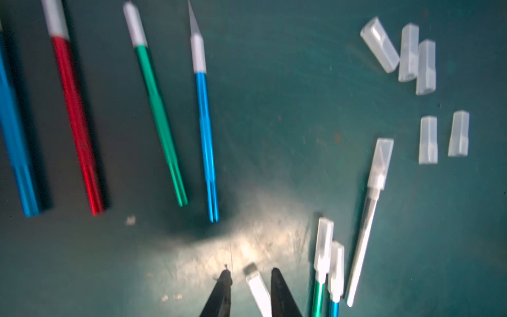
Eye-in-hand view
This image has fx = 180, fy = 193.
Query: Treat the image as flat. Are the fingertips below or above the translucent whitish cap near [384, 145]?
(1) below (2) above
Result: 1
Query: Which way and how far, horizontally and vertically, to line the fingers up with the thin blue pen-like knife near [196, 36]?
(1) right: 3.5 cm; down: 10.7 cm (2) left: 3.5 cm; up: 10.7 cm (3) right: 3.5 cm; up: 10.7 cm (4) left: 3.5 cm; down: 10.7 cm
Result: 2
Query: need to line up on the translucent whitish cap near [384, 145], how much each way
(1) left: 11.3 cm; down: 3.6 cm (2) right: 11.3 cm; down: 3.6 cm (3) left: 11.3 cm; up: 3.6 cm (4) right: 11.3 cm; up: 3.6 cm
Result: 4
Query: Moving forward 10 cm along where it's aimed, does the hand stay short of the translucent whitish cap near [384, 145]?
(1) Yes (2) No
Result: 2
